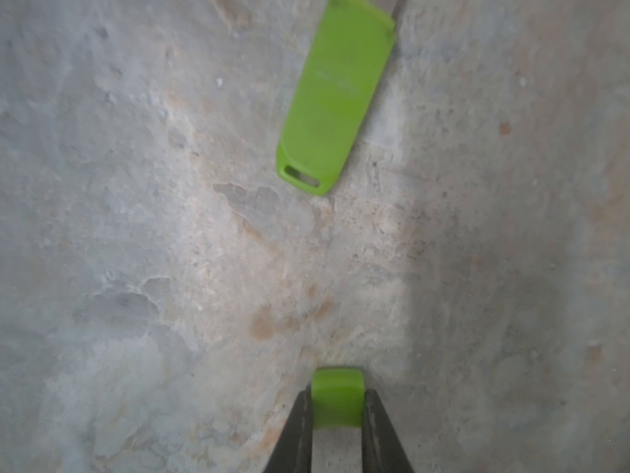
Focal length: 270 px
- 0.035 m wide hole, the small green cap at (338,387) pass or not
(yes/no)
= yes
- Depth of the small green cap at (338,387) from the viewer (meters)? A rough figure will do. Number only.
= 0.09
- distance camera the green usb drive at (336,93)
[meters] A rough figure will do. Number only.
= 0.07
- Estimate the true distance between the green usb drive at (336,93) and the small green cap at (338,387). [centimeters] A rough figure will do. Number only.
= 8
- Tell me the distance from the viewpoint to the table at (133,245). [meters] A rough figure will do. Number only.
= 0.08
